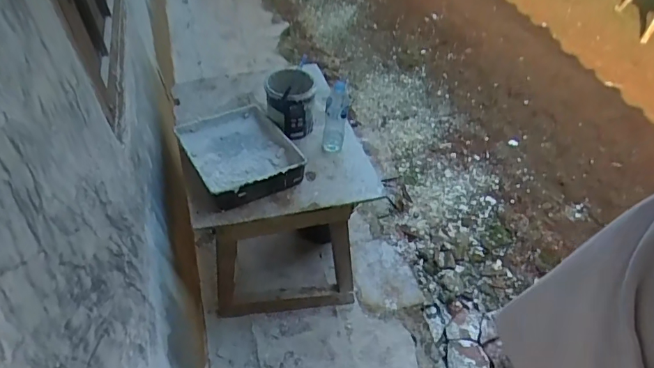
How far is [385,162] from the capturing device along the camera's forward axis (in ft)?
7.634

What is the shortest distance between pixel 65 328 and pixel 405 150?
2.040 m

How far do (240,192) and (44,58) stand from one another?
592 mm

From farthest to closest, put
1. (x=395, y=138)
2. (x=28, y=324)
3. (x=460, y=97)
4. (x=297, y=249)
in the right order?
(x=460, y=97) > (x=395, y=138) > (x=297, y=249) > (x=28, y=324)

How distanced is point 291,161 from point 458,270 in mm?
966

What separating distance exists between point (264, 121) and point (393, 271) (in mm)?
733

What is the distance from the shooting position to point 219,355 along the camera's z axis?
149.4 centimetres

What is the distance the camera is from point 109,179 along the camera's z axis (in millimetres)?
868

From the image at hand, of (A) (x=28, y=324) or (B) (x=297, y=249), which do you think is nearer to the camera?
(A) (x=28, y=324)

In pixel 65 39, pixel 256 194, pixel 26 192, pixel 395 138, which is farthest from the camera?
pixel 395 138

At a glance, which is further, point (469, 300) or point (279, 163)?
point (469, 300)

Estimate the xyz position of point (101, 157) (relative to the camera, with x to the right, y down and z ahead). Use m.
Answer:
(-0.428, -0.051, 0.859)

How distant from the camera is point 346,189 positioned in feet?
4.362

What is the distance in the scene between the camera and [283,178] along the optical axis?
48.12 inches

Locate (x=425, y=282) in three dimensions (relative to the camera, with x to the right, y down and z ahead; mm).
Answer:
(397, 397, 1823)

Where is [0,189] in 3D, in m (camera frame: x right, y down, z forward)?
(-0.338, 0.005, 0.468)

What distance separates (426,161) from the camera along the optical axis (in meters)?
2.357

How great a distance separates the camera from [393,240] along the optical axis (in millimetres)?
1957

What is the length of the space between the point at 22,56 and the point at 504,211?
77.56 inches

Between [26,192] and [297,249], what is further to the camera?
[297,249]

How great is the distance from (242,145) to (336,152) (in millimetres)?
293

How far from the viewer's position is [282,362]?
147.1cm

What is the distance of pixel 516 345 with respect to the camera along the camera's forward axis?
0.326m
